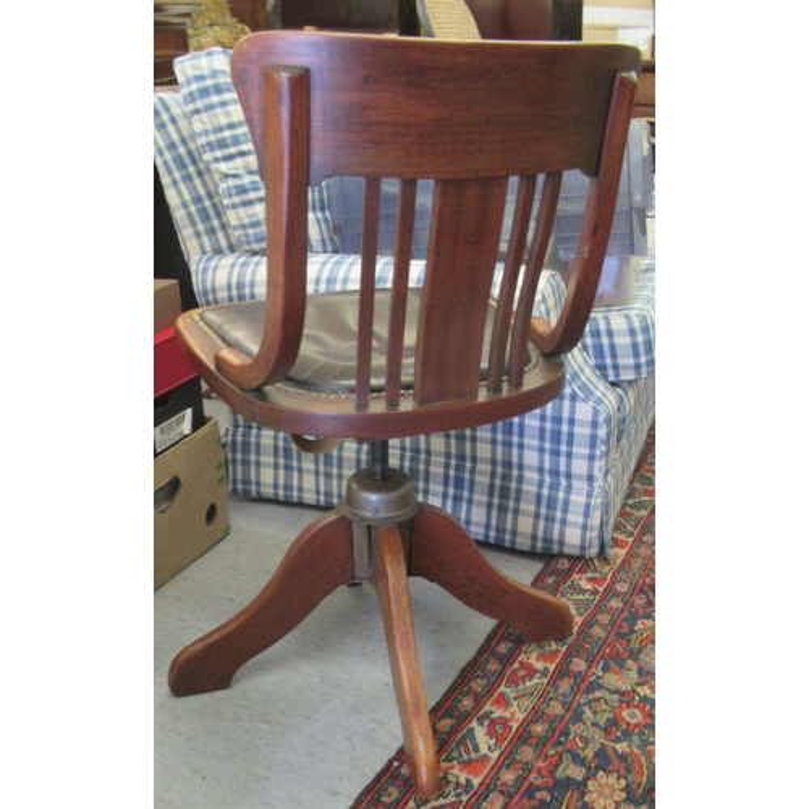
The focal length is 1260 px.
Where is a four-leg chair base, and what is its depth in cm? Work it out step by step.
Position in the image: (389, 578)
Opposite edges: (172, 662), (560, 601)
Size in pixels = √((560 − 172)² + (662 − 601)²) = 393 px
Actual size ≈ 53.4 cm
Depth = focal length × actual size / size in pixels = 1260 × 53.4 / 393 = 171.2 cm
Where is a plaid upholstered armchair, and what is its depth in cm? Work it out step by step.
Position in the image: (460, 466)
Opposite edges: (159, 160), (615, 515)
Size in pixels = √((615 − 159)² + (515 − 160)²) = 578 px
Actual size ≈ 93.2 cm
Depth = focal length × actual size / size in pixels = 1260 × 93.2 / 578 = 203.2 cm
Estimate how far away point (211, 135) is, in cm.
201.3
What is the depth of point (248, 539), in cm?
210.2
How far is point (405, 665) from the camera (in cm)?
161.7
